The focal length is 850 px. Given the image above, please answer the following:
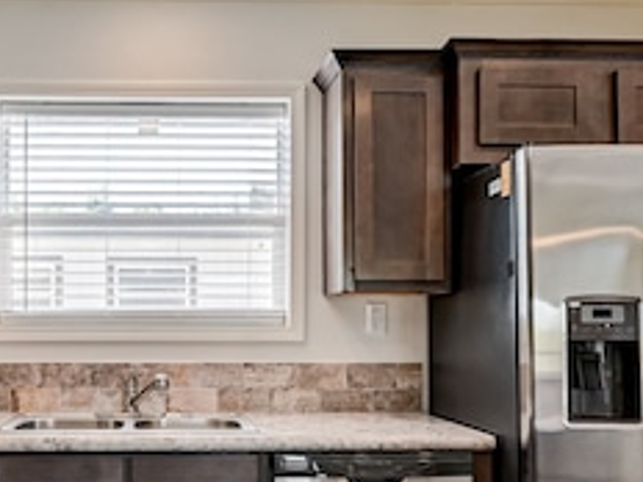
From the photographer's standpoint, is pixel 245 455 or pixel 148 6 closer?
pixel 245 455

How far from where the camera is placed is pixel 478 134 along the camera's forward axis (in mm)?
3056

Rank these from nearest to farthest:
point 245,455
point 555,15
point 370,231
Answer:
point 245,455, point 370,231, point 555,15

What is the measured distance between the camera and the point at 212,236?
327 cm

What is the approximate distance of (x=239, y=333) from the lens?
3.20 meters

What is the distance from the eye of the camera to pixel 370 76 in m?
3.07

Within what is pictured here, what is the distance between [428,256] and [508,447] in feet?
2.41

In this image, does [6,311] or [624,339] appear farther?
[6,311]

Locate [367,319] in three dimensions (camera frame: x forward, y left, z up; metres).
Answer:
(3.30, -0.16, -0.31)

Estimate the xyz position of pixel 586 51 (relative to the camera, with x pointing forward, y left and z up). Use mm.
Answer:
(3131, -835, 600)

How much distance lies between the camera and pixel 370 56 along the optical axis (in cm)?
306

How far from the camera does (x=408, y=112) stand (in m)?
3.08

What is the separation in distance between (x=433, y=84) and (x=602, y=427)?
1270 millimetres

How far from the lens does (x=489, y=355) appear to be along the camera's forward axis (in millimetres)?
2724

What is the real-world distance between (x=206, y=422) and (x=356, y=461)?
26.5 inches

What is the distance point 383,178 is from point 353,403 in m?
0.84

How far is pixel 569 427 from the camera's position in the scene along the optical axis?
97.5 inches

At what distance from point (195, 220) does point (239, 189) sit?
206mm

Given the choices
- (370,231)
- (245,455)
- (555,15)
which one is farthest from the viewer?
(555,15)

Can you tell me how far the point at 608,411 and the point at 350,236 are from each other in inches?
38.5

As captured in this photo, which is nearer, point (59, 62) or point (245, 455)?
point (245, 455)

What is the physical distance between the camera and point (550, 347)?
2498 millimetres

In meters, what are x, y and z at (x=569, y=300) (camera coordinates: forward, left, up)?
(2.52, -0.66, -0.18)
